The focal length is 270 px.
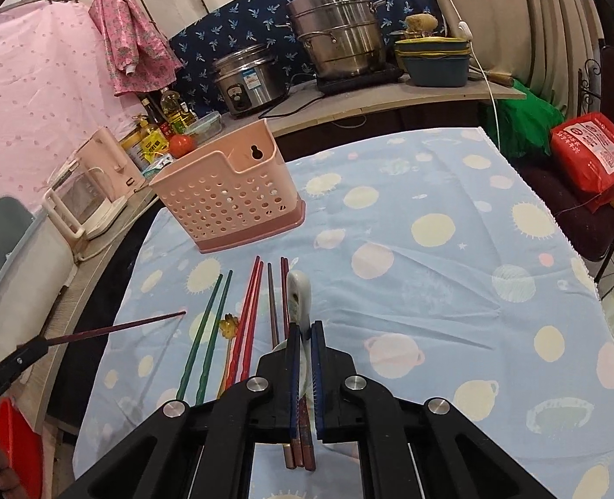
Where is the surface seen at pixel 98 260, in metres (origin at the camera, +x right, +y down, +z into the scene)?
(-0.453, 0.017, 0.455)

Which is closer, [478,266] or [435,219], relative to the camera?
[478,266]

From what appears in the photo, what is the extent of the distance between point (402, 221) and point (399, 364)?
17.5 centimetres

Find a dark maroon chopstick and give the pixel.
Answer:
(125,326)

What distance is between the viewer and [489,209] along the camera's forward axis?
27.2 centimetres

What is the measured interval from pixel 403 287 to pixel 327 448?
0.161 m

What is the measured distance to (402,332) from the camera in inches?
8.50

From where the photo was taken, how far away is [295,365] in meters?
0.084

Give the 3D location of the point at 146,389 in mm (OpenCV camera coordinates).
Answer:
(-203, 173, 260)

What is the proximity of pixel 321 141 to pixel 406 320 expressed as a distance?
653 millimetres

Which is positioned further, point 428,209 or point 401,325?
point 428,209

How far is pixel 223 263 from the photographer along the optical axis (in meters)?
0.375

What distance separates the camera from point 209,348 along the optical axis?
271mm

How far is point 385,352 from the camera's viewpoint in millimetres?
209

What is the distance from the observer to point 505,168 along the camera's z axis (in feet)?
1.045

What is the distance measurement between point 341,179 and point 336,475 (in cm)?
39.2

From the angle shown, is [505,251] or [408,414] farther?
[505,251]

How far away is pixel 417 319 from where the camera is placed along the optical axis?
0.218 metres
